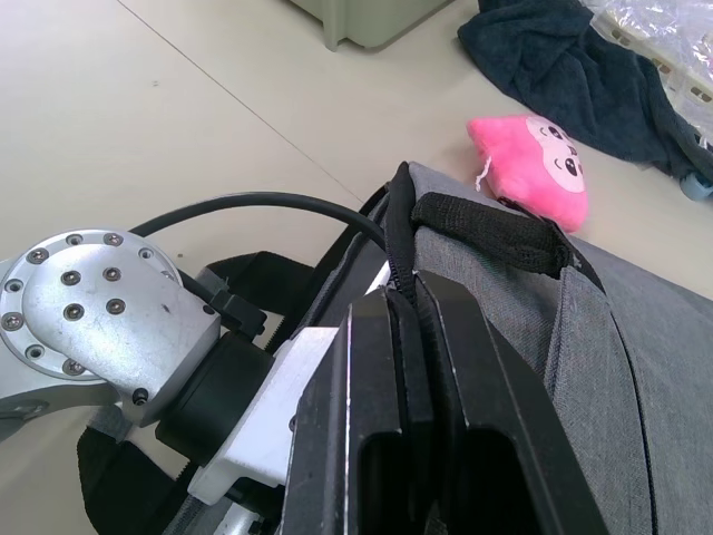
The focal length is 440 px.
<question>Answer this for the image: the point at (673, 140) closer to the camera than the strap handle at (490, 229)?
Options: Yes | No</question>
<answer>No</answer>
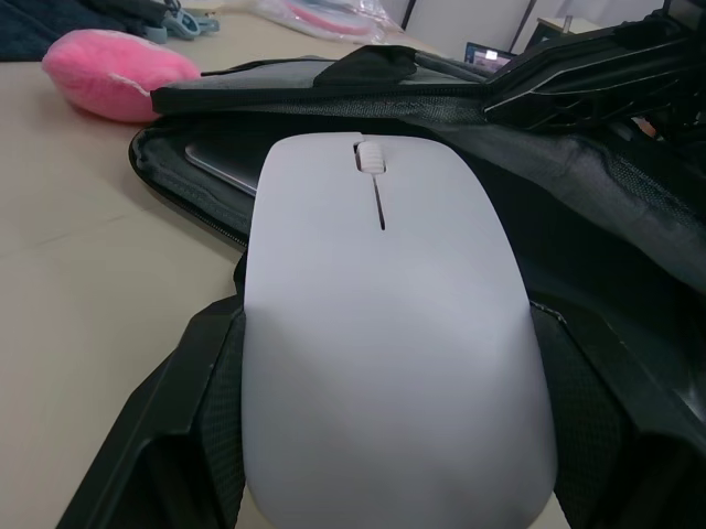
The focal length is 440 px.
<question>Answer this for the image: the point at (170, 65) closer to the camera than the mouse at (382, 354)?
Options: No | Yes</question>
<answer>No</answer>
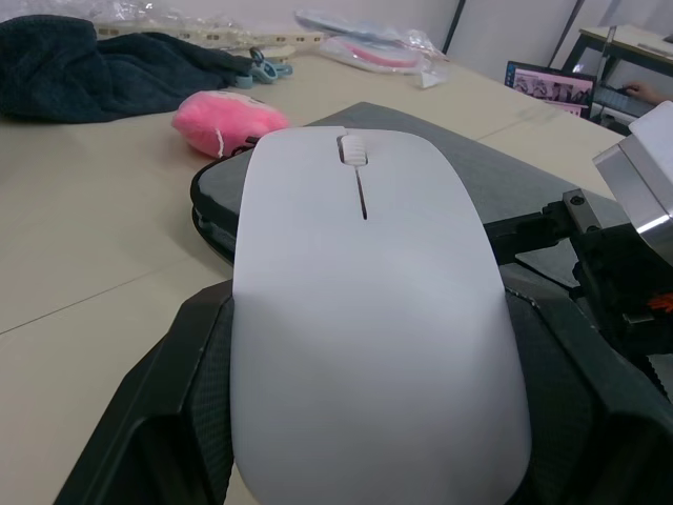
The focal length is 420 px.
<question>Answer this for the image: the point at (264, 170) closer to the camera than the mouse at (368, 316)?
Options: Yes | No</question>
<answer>No</answer>
